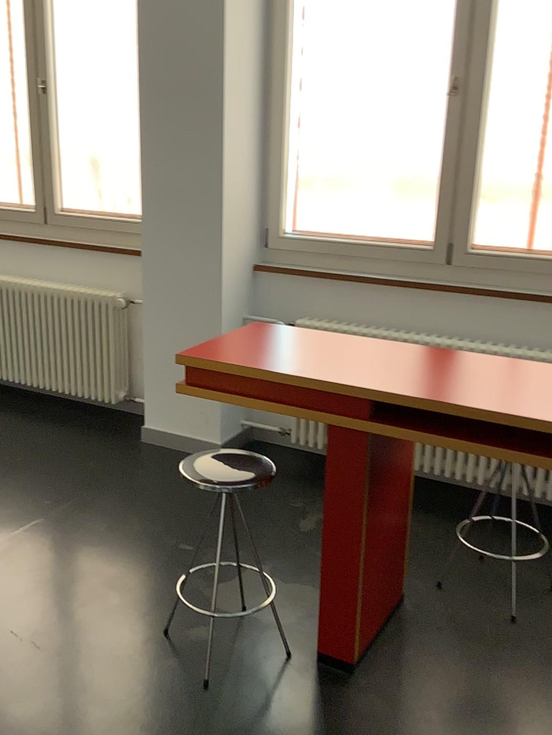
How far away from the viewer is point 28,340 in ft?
14.9

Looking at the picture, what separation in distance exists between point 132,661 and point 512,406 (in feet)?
4.40

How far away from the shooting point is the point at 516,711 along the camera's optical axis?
2.31 meters

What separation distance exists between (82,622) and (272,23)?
265 cm

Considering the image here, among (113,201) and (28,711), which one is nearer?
(28,711)

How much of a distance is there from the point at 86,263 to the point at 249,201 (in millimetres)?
1104

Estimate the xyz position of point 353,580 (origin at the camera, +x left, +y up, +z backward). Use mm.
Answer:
(-228, -626, -2432)

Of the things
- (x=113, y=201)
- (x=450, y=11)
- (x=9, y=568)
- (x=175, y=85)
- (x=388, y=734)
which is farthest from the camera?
(x=113, y=201)

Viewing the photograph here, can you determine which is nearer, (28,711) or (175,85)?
(28,711)

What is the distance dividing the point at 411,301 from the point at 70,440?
1.82 meters

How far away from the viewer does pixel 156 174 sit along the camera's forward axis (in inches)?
146

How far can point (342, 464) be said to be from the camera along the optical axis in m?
2.43

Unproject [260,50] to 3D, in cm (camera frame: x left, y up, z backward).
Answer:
(7, 143, -374)

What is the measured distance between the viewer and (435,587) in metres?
2.91

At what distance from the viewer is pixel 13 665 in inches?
94.6

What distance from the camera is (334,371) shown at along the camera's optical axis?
91.8 inches

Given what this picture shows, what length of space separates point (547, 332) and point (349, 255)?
3.03ft

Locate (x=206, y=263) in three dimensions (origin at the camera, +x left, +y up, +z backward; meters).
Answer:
(0.31, 0.47, -3.68)

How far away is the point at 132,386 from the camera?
4.27 metres

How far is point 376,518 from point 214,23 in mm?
2141

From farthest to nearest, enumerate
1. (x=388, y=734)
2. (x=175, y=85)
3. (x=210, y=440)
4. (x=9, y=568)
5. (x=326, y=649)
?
1. (x=210, y=440)
2. (x=175, y=85)
3. (x=9, y=568)
4. (x=326, y=649)
5. (x=388, y=734)

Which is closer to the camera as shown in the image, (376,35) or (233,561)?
(233,561)

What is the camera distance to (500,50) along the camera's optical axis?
3.36 meters
